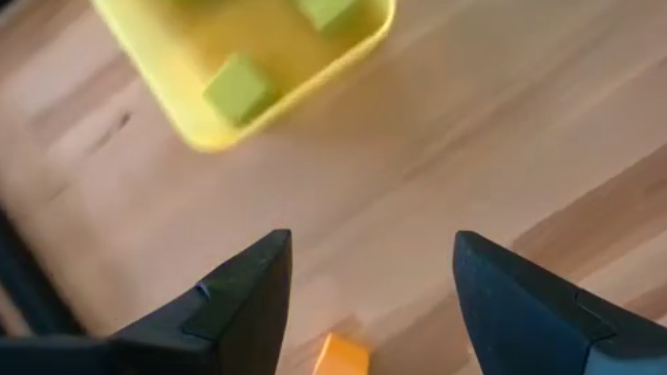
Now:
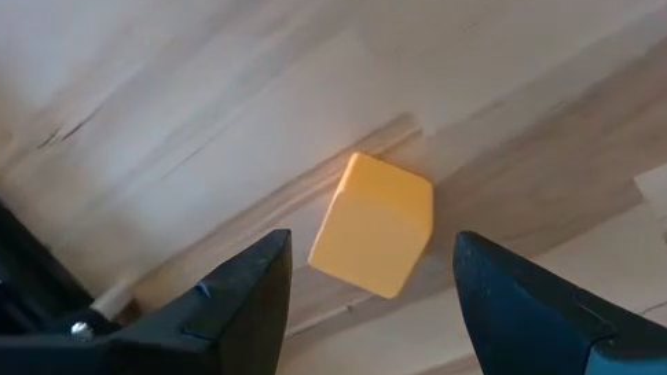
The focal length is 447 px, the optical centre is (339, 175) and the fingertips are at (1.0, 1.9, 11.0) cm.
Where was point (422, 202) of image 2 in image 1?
[363, 362]
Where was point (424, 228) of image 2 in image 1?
out of view
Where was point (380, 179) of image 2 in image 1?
[342, 349]
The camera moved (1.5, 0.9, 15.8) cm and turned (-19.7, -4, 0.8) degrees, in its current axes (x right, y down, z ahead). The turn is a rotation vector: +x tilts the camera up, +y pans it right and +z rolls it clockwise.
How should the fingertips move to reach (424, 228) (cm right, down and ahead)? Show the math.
Same point in image 1: out of view, so can't triangulate
Depth by eye ≈ 12.3 cm
Right of the camera = (x - centre x) * depth / focal length = (424 - 339) * 12.3 / 447 = 2.3 cm
Down from the camera = (y - centre y) * depth / focal length = (228 - 175) * 12.3 / 447 = 1.5 cm
From the fingertips = (right, down, depth) - fingertips = (2.3, 1.5, 12.3) - (1.0, 1.9, 11.0) = (1.3, -0.4, 1.3) cm
Between the fingers? maybe
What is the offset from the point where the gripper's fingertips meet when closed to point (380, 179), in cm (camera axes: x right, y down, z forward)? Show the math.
Same point in image 1: (342, 349)
Lens distortion: small, but the point shifts too little to triangulate reliably
Depth by eye ≈ 13.4 cm
Right of the camera = (x - centre x) * depth / focal length = (380 - 339) * 13.4 / 447 = 1.2 cm
Down from the camera = (y - centre y) * depth / focal length = (179 - 175) * 13.4 / 447 = 0.1 cm
From the fingertips = (right, down, depth) - fingertips = (1.2, 0.1, 13.4) - (1.0, 1.9, 11.0) = (0.2, -1.8, 2.4) cm
Between the fingers? no
